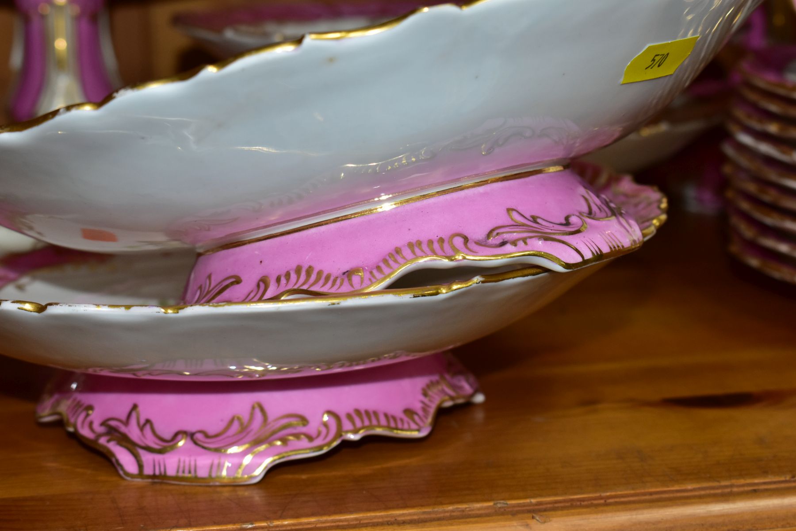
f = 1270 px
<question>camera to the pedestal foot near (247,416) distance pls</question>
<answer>~358 mm</answer>
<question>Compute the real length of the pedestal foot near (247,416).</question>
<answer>~125 mm</answer>
